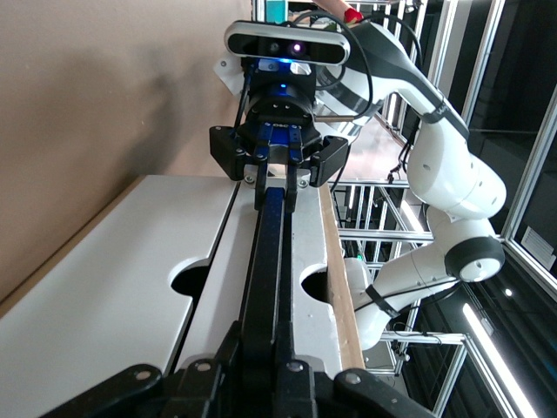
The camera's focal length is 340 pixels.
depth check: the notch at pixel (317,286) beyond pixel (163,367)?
yes
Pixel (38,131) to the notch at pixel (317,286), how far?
Around 21.9cm.
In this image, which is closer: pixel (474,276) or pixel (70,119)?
Looks like pixel (70,119).
